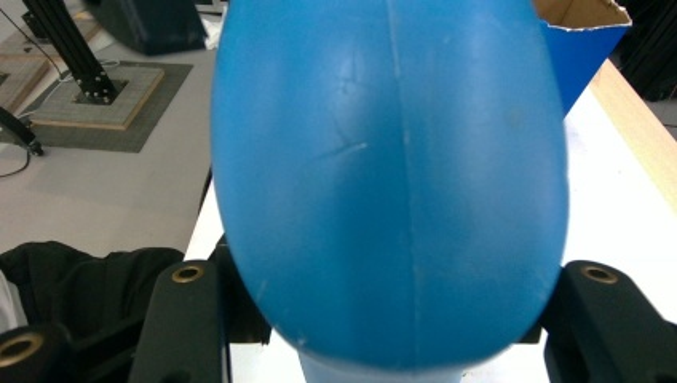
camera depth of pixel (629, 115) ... 19.1 in
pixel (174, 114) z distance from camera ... 57.1 in
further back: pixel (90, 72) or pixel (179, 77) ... pixel (179, 77)
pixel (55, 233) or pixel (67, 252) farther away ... pixel (55, 233)
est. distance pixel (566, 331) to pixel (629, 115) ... 22.5 in
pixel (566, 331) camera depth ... 2.7 in
